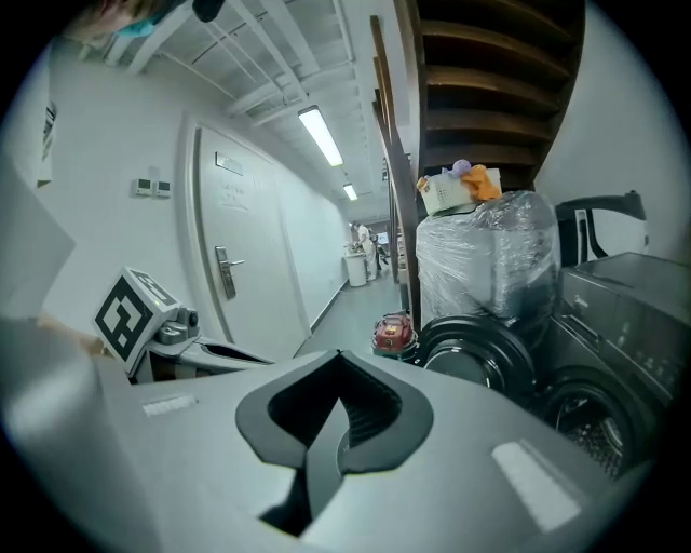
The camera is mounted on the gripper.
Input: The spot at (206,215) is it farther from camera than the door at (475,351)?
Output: Yes
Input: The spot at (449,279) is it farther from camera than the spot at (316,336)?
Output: No
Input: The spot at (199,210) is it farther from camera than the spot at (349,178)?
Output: No
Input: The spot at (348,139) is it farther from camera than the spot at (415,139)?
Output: Yes
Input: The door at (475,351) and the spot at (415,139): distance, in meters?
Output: My estimate is 1.203 m.
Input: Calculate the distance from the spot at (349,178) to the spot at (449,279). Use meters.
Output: Best guess: 3.565 m.
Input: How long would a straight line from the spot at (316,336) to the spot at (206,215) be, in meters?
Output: Looks like 1.635 m.
